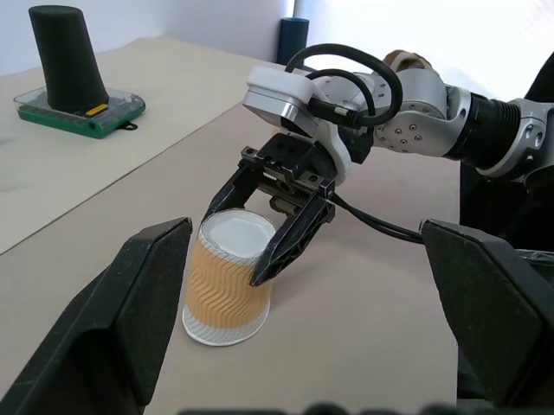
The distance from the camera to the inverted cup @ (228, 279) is 0.223 m.
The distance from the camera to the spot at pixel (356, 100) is 0.270 m.
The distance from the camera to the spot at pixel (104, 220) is 0.347 m.
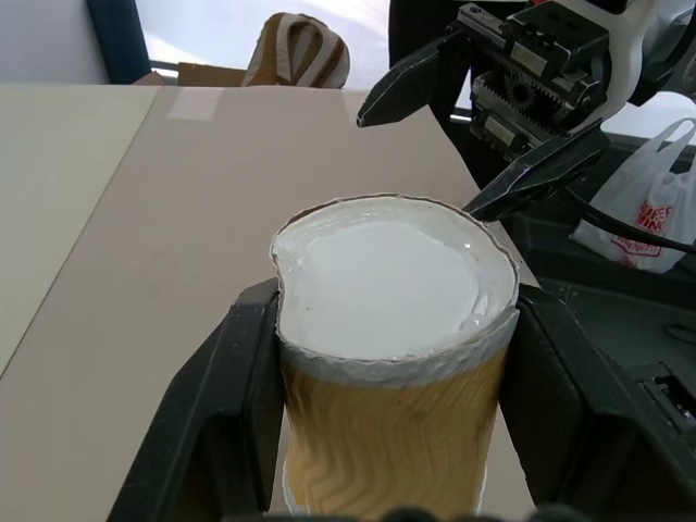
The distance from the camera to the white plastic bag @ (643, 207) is 1.021 m.
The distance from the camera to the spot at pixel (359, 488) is 0.083 m.
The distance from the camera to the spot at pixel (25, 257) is 0.333 m.
